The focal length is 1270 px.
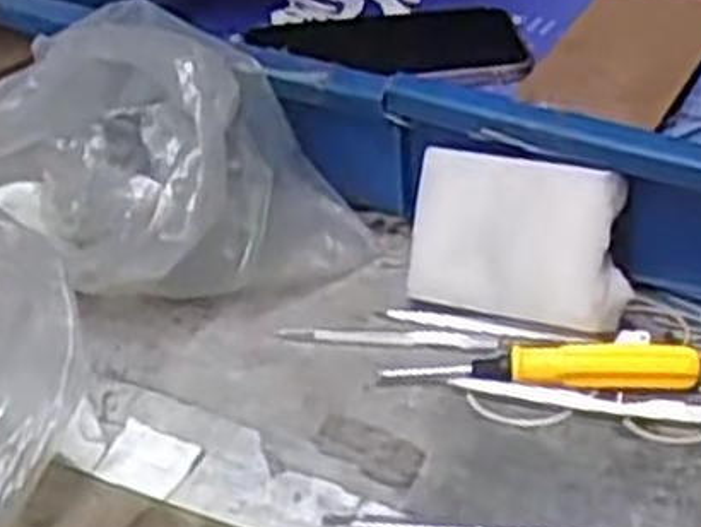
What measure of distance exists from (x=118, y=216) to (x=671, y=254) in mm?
210

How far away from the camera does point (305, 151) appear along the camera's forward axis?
1.756 feet

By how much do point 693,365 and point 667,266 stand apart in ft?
0.165

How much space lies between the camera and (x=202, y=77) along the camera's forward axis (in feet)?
1.547

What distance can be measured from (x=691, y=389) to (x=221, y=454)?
0.169 metres

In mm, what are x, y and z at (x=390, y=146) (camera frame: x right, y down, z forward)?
(16, -48, 518)

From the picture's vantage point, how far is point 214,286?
1.648ft

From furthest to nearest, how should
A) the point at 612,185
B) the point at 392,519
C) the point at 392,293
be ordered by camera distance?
the point at 392,293, the point at 612,185, the point at 392,519

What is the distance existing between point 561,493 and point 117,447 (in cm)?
15.4

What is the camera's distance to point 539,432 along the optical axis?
0.454 meters

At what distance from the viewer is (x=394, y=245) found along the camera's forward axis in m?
0.540

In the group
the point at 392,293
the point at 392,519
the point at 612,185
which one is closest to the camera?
the point at 392,519

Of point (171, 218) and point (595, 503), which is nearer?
point (595, 503)

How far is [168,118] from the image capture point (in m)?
0.515

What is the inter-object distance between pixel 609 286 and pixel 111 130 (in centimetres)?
21.0

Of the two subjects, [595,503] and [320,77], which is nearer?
[595,503]

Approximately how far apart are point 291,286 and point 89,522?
0.132 m

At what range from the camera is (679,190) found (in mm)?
457

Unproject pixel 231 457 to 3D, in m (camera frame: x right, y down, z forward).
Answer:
(-0.040, 0.066, 0.452)

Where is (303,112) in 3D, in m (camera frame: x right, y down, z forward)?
(-0.019, -0.062, 0.519)

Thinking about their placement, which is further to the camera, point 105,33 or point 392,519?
point 105,33

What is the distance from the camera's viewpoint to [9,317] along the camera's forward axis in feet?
1.424

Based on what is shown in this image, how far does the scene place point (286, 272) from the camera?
1.705 ft
